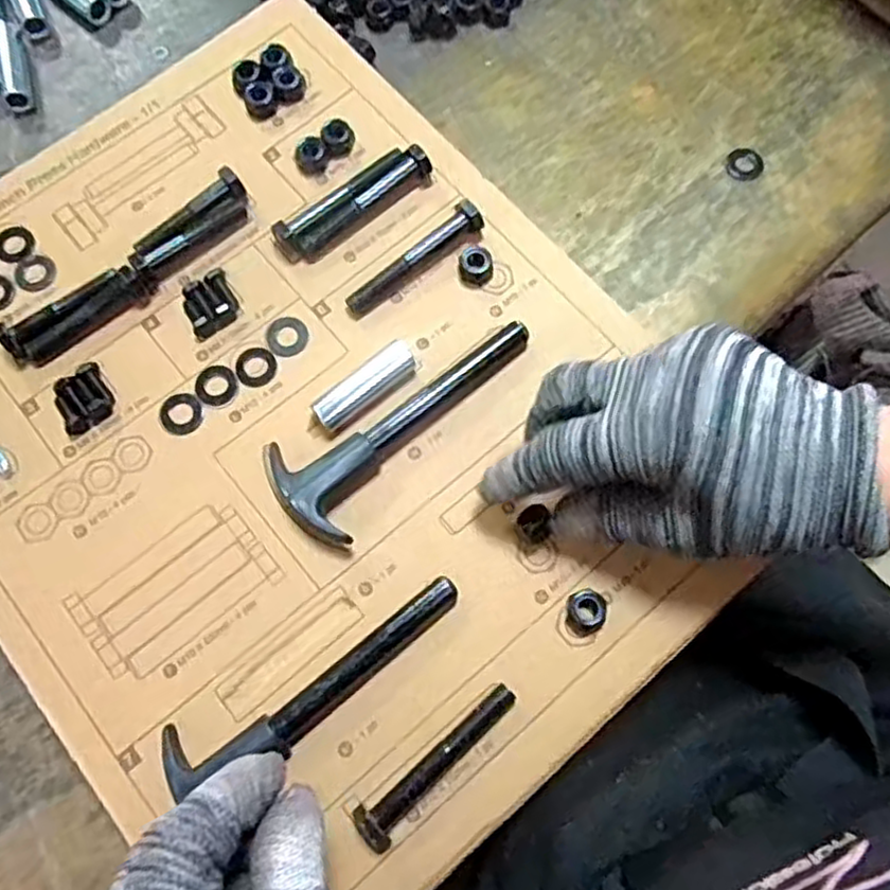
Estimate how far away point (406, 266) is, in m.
0.346
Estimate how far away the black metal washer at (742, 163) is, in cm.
40.1
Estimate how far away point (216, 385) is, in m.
0.342
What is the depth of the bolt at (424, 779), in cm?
28.9
